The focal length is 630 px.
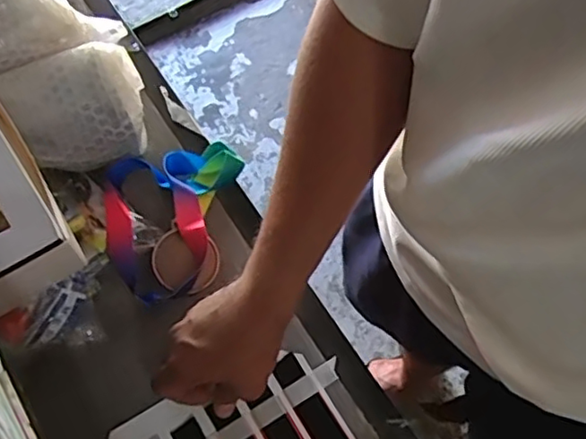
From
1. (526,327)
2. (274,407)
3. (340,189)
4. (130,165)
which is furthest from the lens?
(130,165)

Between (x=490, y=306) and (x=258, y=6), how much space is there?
144.4 cm

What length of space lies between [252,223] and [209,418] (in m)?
0.20

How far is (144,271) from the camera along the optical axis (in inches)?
23.20

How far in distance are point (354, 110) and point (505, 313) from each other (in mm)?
163

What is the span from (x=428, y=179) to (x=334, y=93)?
0.284 feet

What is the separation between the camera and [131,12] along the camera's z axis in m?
1.66

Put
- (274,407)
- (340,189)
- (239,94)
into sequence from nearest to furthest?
(340,189) < (274,407) < (239,94)

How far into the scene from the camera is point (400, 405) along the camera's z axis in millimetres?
1329

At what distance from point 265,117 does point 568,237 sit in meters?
1.29

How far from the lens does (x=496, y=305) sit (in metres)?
0.39

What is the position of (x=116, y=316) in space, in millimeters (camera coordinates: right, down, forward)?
(-169, 93, 596)

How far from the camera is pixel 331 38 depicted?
395 mm

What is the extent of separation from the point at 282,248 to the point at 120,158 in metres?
0.25

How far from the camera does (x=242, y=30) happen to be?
1653 millimetres

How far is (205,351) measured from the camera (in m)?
0.49

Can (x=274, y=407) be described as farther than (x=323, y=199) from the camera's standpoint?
Yes

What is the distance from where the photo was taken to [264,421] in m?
0.56

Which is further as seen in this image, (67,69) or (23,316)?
(67,69)

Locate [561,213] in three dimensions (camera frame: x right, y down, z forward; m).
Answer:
(0.131, -0.003, 0.306)

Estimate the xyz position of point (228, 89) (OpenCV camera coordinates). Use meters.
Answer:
(-0.164, -0.334, 1.602)

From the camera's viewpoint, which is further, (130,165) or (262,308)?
(130,165)

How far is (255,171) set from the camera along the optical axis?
1500 mm
